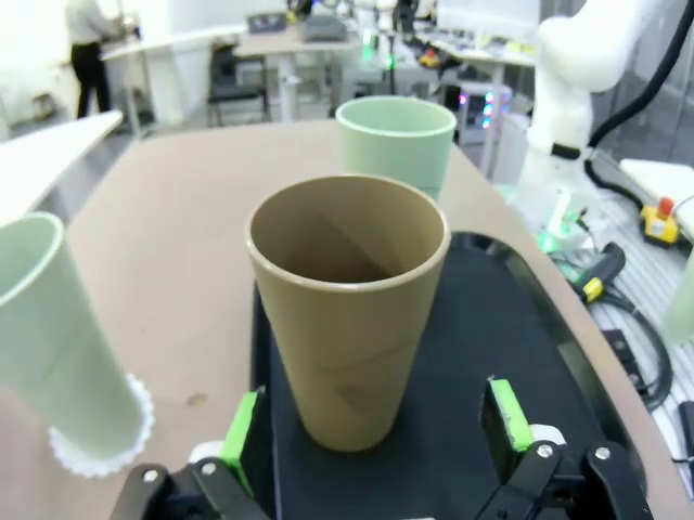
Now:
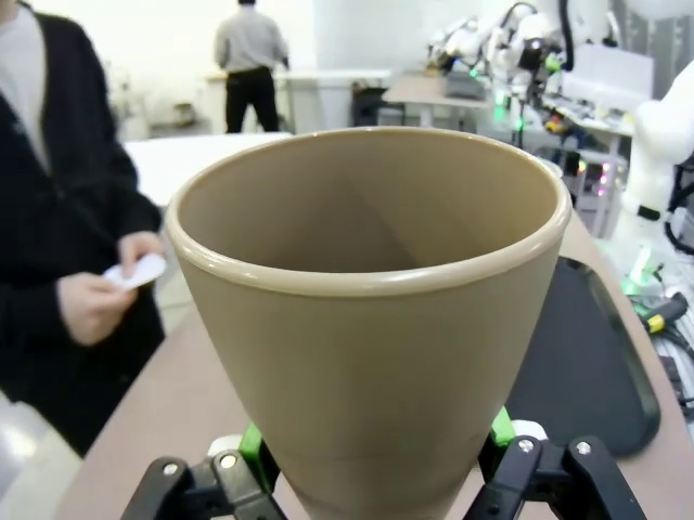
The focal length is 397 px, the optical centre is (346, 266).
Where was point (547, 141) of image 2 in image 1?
[422, 76]
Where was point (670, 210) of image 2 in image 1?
[591, 146]
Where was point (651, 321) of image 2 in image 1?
[587, 288]
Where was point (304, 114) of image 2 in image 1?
[160, 84]
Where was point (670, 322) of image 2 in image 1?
[608, 282]
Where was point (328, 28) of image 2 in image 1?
out of view
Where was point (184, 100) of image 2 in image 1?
[43, 90]
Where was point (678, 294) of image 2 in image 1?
[610, 244]
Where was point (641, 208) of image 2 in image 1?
[555, 146]
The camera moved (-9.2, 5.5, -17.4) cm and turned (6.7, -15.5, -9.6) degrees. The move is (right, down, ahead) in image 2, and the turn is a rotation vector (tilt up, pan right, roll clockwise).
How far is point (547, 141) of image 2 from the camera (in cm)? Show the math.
In image 1: (422, 76)
Lens distortion: too large to triangulate
Estimated depth: about 188.6 cm
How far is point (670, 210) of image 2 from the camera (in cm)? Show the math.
In image 1: (591, 146)
Lens distortion: too large to triangulate
Estimated depth: about 64.1 cm
